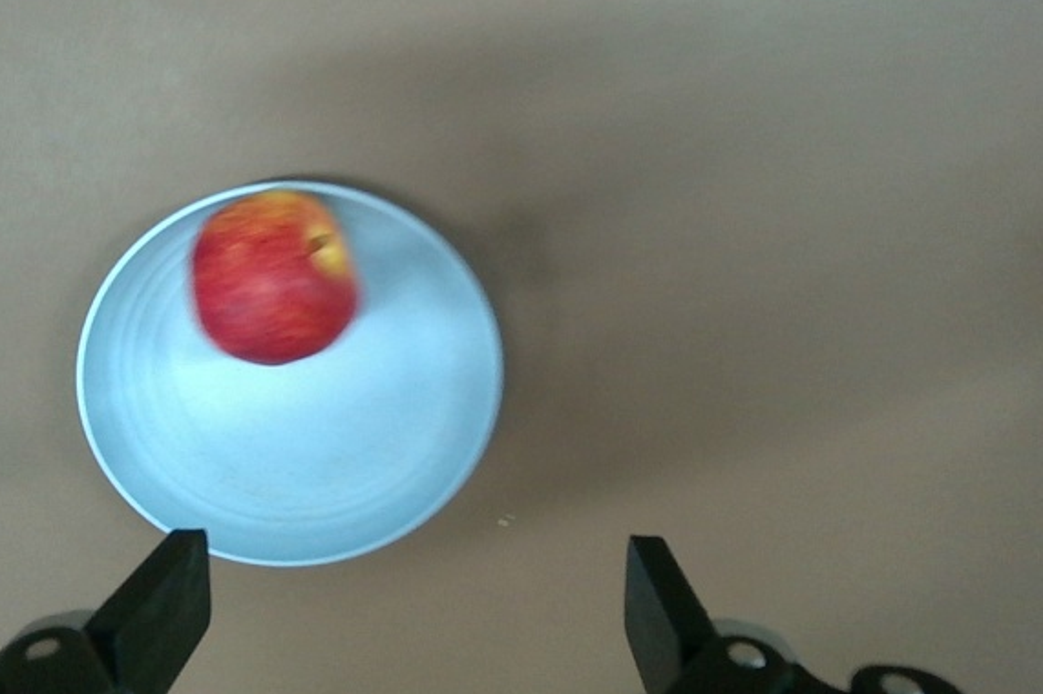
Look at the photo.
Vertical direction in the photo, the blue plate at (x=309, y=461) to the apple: up.
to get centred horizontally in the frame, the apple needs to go right.
